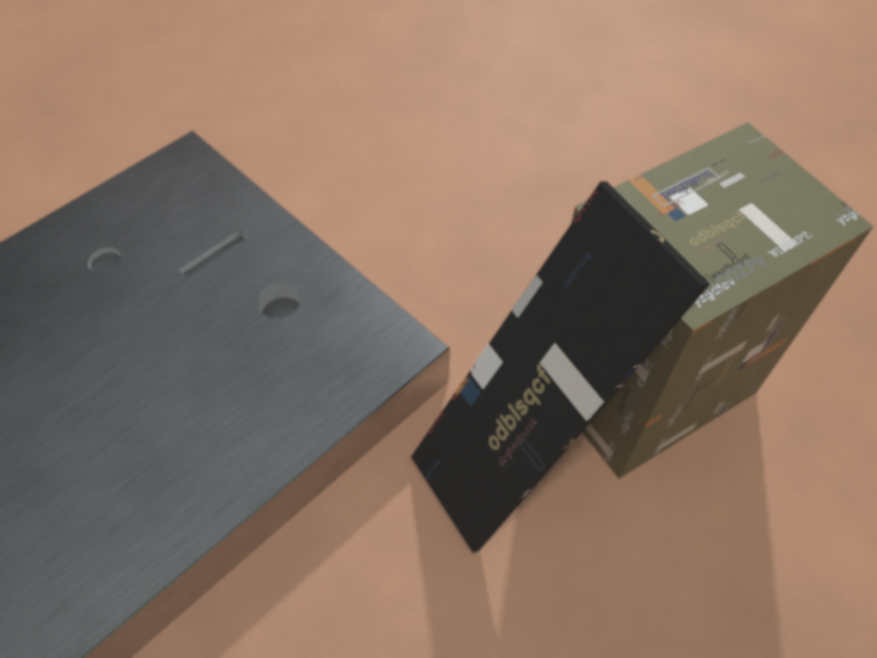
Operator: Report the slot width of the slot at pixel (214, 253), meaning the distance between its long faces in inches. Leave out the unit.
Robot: 0.2
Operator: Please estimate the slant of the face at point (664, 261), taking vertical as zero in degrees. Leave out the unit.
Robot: 31
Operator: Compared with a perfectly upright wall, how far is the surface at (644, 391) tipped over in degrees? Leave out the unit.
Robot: 0
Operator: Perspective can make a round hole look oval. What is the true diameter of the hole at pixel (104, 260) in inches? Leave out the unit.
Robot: 0.5
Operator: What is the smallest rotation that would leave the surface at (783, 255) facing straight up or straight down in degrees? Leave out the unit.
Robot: 0
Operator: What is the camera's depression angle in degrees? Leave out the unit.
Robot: 56
